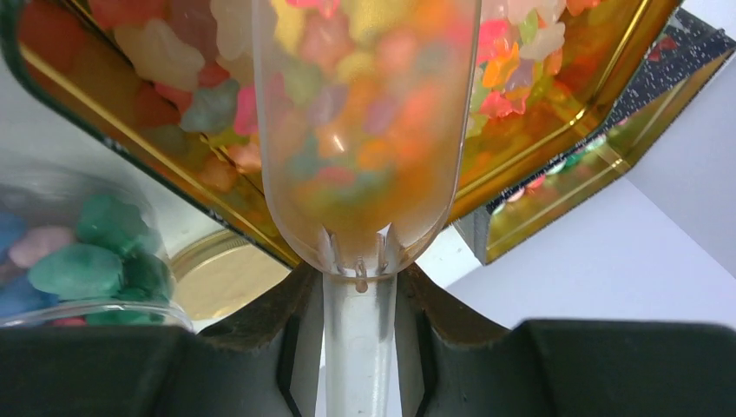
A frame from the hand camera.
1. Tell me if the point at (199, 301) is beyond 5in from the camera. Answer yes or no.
yes
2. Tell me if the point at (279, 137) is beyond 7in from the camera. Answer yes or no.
no
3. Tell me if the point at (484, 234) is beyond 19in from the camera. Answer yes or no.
no
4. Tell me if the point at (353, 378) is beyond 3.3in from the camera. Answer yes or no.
yes
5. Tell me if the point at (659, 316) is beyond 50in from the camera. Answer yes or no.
no
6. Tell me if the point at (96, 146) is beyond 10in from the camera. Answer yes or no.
no
